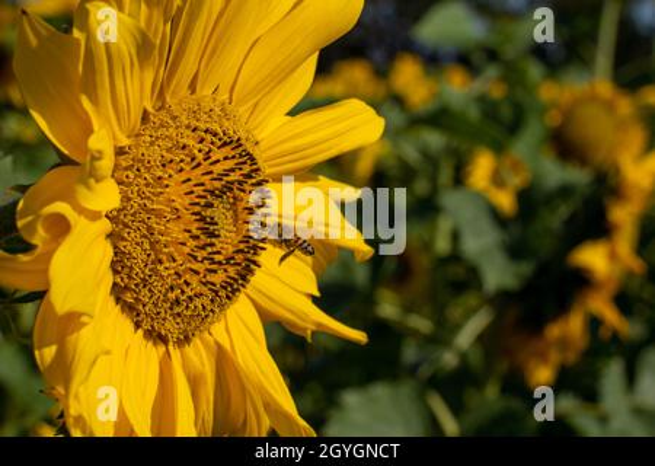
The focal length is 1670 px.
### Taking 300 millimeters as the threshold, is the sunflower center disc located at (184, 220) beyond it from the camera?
yes

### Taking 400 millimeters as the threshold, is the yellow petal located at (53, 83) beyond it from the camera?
yes

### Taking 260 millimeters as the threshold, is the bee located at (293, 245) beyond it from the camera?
yes

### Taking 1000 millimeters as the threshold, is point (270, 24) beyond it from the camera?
no

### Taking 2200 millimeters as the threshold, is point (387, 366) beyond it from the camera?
no

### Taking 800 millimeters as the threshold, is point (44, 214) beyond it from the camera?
no

